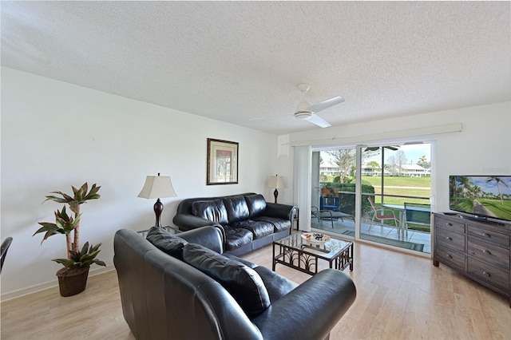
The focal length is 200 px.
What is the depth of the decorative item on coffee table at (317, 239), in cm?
269.9
